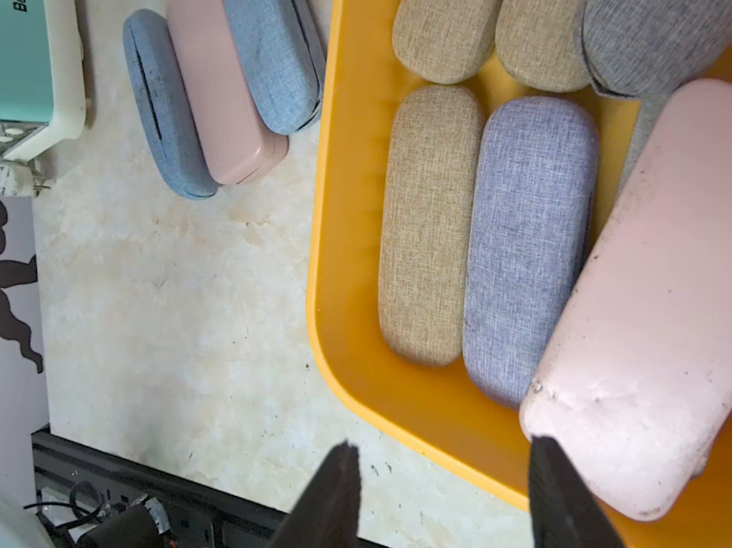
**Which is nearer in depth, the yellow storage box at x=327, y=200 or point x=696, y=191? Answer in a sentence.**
Between the yellow storage box at x=327, y=200 and point x=696, y=191, the one more in the foreground is point x=696, y=191.

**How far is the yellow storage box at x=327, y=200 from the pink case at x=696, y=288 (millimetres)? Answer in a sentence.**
The segment joining the yellow storage box at x=327, y=200 and the pink case at x=696, y=288 has a length of 194 mm.

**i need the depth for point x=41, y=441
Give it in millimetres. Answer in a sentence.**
From where the picture was taken, point x=41, y=441 is about 760 mm away.

